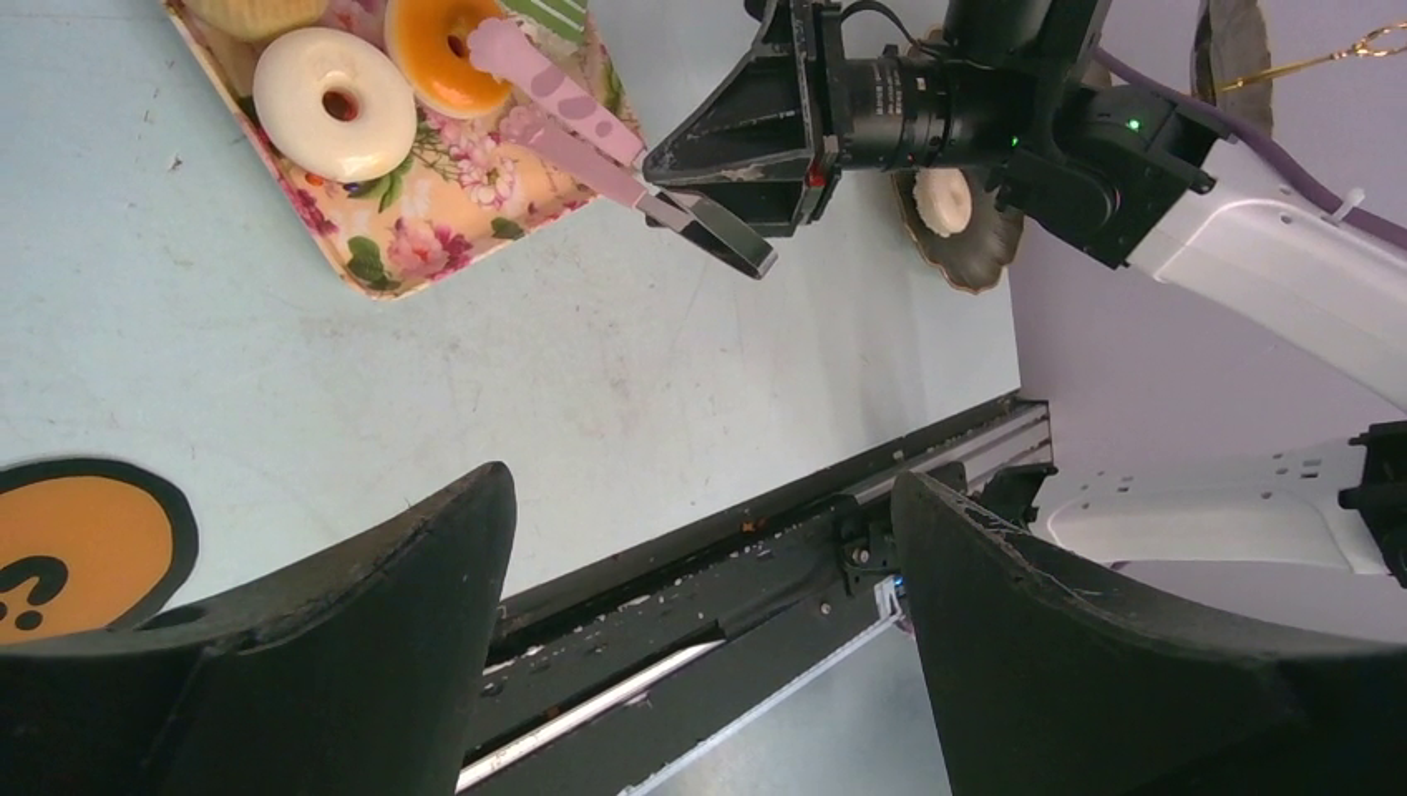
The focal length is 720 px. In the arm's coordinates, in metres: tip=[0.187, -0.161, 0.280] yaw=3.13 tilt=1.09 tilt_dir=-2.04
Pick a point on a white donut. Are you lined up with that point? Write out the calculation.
White donut: pixel (319, 65)
Going straight down, the gripper lands at: (352, 451)
Gap right in the picture ~ -0.026 m
Gap up in the picture ~ 0.176 m
Picture right, in the arm's axes = (cos(yaw), sin(yaw)) = (cos(3.13), sin(3.13)) = (-1.000, 0.012)
Picture up, in the arm's axes = (-sin(yaw), cos(yaw)) = (-0.012, -1.000)
Move = gap right * picture right + gap up * picture up = -0.026 * (-1.000, 0.012) + 0.176 * (-0.012, -1.000) = (0.024, -0.176) m
New position = tip + move = (0.187, -0.161) + (0.024, -0.176) = (0.211, -0.337) m
Distance to move = sqrt(0.024**2 + (-0.176)**2) = 0.178 m
Lined up (within 0.02 m)? 0.178 >= 0.02, so no
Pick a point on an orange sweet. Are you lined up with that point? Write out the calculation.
Orange sweet: pixel (462, 92)
Going straight down, the gripper lands at: (352, 451)
Gap right in the picture ~ 0.040 m
Gap up in the picture ~ 0.182 m
Picture right, in the arm's axes = (cos(yaw), sin(yaw)) = (cos(3.13), sin(3.13)) = (-1.000, 0.012)
Picture up, in the arm's axes = (-sin(yaw), cos(yaw)) = (-0.012, -1.000)
Move = gap right * picture right + gap up * picture up = 0.040 * (-1.000, 0.012) + 0.182 * (-0.012, -1.000) = (-0.042, -0.182) m
New position = tip + move = (0.187, -0.161) + (-0.042, -0.182) = (0.145, -0.343) m
Distance to move = sqrt((-0.042)**2 + (-0.182)**2) = 0.187 m
Lined up (within 0.02 m)? 0.187 >= 0.02, so no
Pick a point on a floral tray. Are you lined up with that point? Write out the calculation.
Floral tray: pixel (402, 228)
Going straight down, the gripper lands at: (352, 451)
Gap right in the picture ~ 0.023 m
Gap up in the picture ~ 0.117 m
Picture right, in the arm's axes = (cos(yaw), sin(yaw)) = (cos(3.13), sin(3.13)) = (-1.000, 0.012)
Picture up, in the arm's axes = (-sin(yaw), cos(yaw)) = (-0.012, -1.000)
Move = gap right * picture right + gap up * picture up = 0.023 * (-1.000, 0.012) + 0.117 * (-0.012, -1.000) = (-0.024, -0.117) m
New position = tip + move = (0.187, -0.161) + (-0.024, -0.117) = (0.163, -0.278) m
Distance to move = sqrt((-0.024)**2 + (-0.117)**2) = 0.119 m
Lined up (within 0.02 m)? 0.119 >= 0.02, so no
